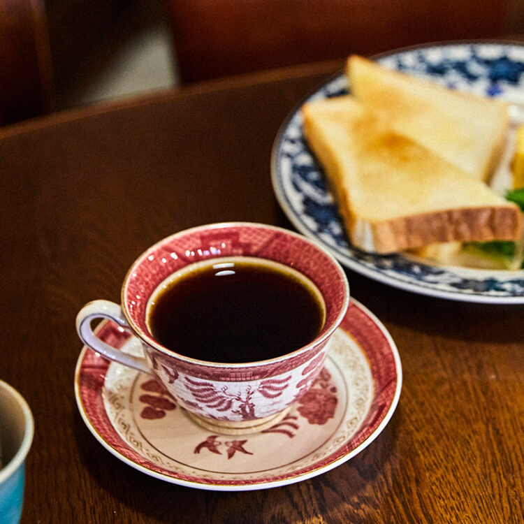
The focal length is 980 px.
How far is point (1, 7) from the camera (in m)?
0.707
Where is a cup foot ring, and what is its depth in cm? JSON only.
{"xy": [239, 424], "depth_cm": 40.9}
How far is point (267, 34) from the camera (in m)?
0.835
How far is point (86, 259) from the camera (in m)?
0.522
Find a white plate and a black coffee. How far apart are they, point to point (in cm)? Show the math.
White plate: at (259, 454), depth ≈ 39.9 cm
Black coffee: at (236, 312), depth ≈ 42.4 cm
Gap in the image plane ≈ 5.7 cm
Depth gap = 42.4 - 39.9 = 2.5 cm
Total distance = sqrt(gap in the image plane^2 + depth gap^2) = sqrt(5.7^2 + 2.5^2) = 6.2 cm
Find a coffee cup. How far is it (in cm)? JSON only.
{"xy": [228, 321], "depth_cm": 41.9}
